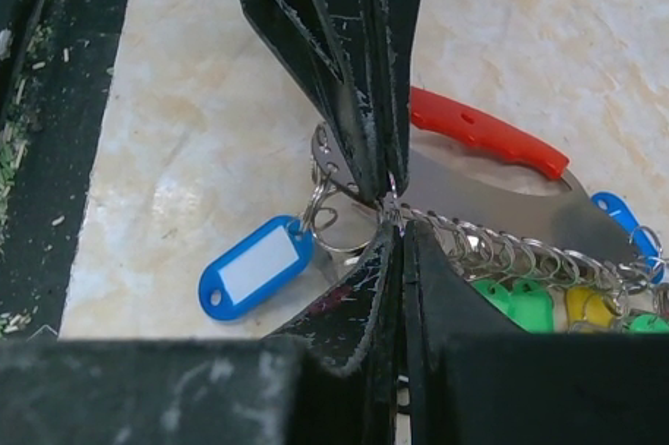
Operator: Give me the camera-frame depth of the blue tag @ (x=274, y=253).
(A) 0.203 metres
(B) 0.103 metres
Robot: (A) 0.203 metres
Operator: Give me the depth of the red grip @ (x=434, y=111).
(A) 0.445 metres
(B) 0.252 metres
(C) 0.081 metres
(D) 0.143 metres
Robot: (B) 0.252 metres
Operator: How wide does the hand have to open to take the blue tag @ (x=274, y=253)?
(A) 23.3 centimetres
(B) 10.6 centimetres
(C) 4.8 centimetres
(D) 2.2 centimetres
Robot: (D) 2.2 centimetres
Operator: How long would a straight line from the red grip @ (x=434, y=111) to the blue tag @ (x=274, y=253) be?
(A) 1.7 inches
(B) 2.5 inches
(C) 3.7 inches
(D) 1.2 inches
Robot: (C) 3.7 inches
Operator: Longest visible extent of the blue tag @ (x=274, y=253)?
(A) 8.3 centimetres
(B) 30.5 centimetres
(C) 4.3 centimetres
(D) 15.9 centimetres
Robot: (C) 4.3 centimetres
